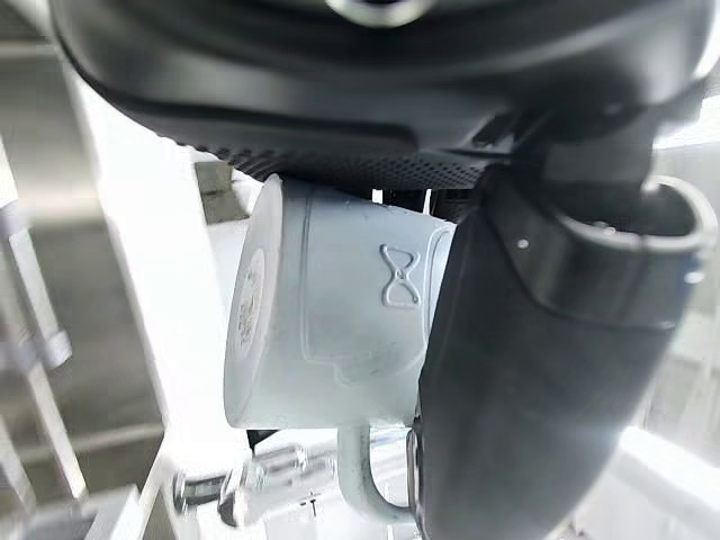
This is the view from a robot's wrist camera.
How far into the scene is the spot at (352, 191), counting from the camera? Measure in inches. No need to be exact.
About 3 in.
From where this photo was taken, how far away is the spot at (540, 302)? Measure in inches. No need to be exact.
It's about 2 in away.
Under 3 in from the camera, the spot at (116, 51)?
yes
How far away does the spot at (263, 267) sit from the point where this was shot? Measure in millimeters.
Somewhere near 77 mm.
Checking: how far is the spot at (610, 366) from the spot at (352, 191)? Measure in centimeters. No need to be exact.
About 6 cm.
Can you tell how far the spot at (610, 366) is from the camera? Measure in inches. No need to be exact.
The camera is 2 in from the spot at (610, 366).
